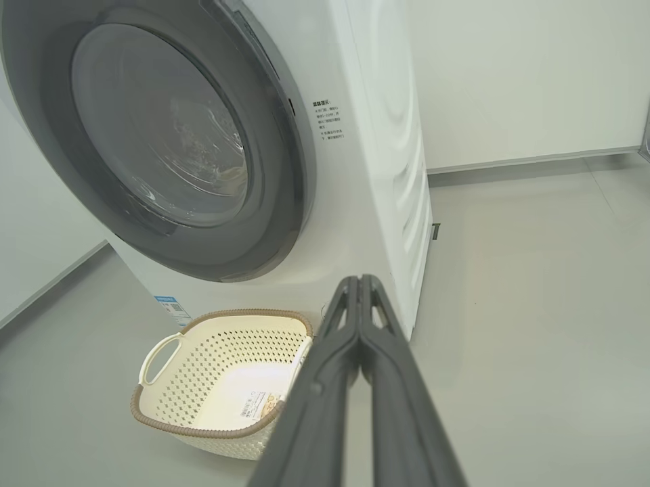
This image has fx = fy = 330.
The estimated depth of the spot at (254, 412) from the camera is 25 in.
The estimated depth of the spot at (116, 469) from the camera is 26 in.
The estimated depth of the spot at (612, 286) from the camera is 24 in.
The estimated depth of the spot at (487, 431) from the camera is 19 in.
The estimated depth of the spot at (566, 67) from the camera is 32 in.
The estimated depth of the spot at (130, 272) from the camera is 53 in.
